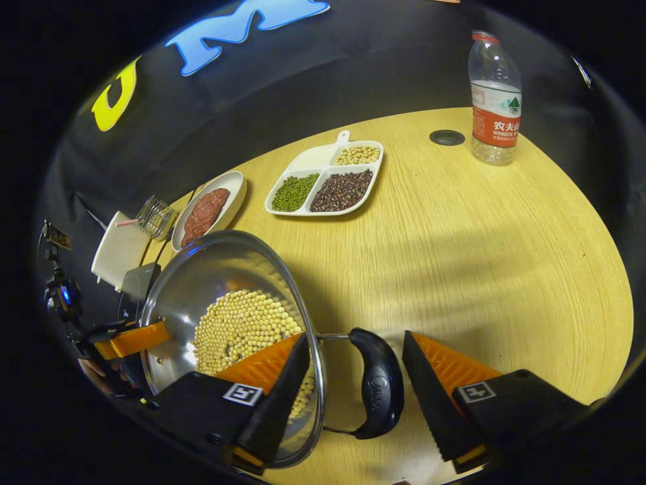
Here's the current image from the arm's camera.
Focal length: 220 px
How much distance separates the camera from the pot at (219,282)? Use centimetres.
23.9 cm

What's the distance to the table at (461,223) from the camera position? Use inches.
6.9 in

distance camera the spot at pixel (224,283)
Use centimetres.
23.9 cm

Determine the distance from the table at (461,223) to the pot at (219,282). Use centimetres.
27.7 cm

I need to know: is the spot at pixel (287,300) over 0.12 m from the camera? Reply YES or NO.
YES

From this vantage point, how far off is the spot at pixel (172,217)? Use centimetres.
50.3 cm

